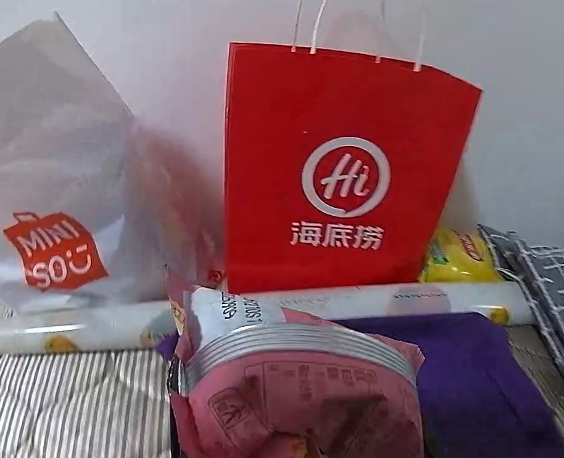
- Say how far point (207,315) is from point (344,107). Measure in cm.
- Around 27.6 centimeters.
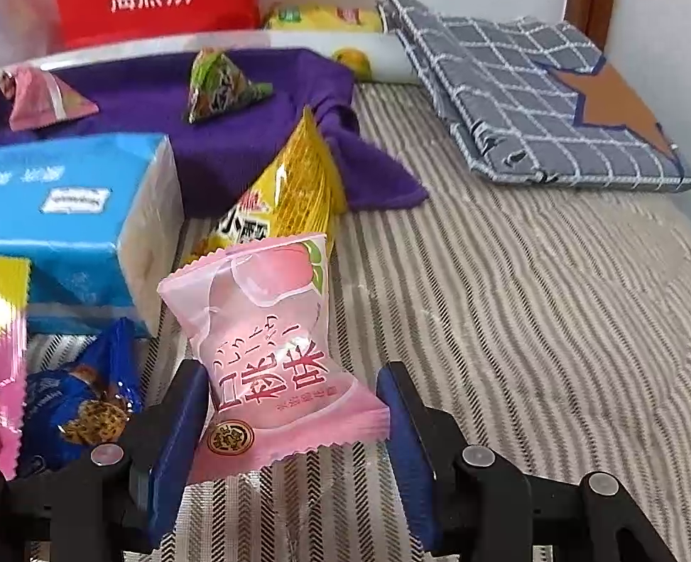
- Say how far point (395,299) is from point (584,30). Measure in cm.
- Around 58.4 centimeters.
